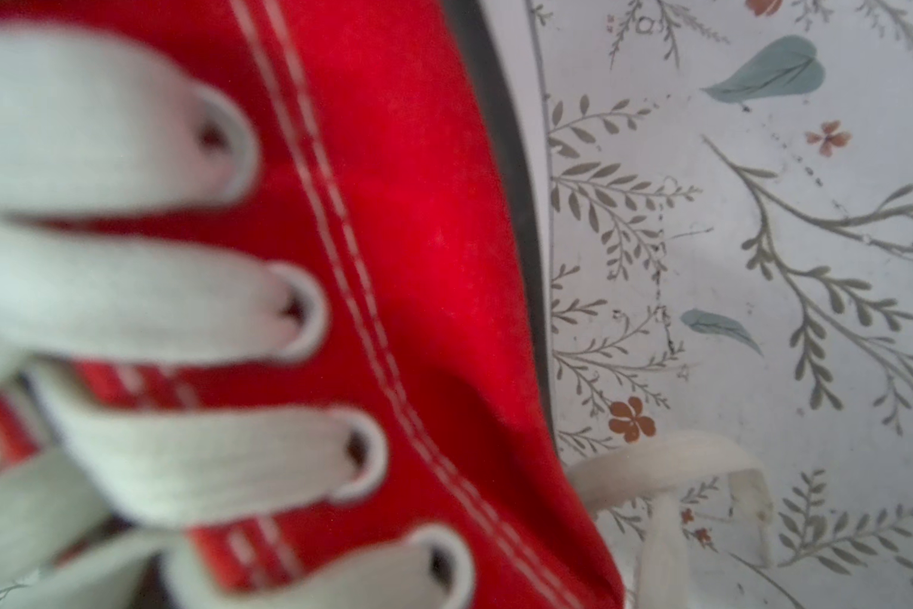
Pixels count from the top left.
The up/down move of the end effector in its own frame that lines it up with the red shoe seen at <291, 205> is 7.7 centimeters up.
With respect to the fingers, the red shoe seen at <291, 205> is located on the left.
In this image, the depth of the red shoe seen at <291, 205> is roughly 5.3 centimeters.
